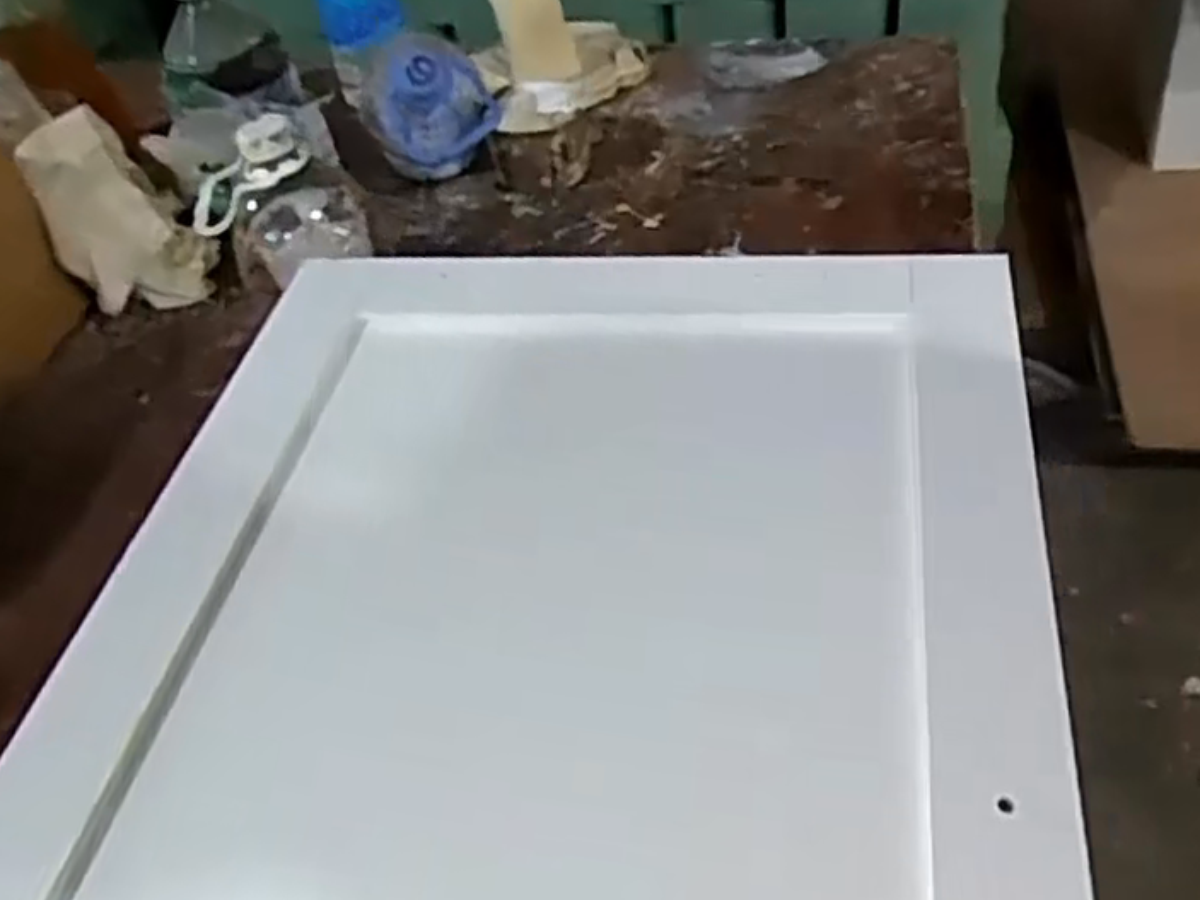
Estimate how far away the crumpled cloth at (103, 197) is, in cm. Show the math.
Edges: (30, 132), (189, 305)
True size ~ 14.7 cm
Apparent size = sqrt((189 - 30)**2 + (305 - 132)**2) = 235 px
Focal length ~ 1120 px
Depth = focal length * true size / apparent size = 1120 * 14.7 / 235 = 70.1 cm
